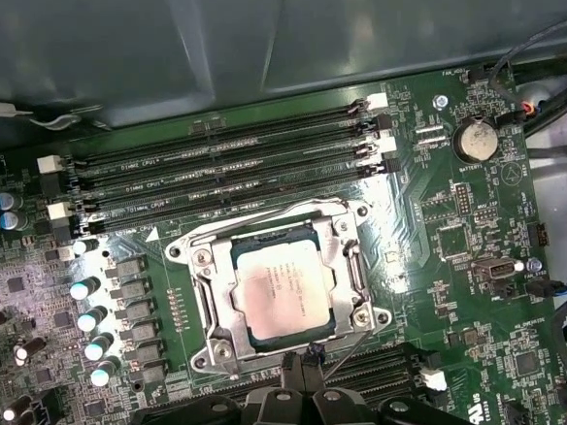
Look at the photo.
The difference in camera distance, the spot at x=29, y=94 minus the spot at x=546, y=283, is -67 millimeters.
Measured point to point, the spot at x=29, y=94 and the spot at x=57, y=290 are 94 millimeters apart.
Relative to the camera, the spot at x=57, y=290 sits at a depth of 181 millimeters.
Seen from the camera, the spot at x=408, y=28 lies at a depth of 141 millimeters.
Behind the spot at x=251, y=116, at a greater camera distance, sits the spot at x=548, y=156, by 36 millimeters.
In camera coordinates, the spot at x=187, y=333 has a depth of 188 millimeters.
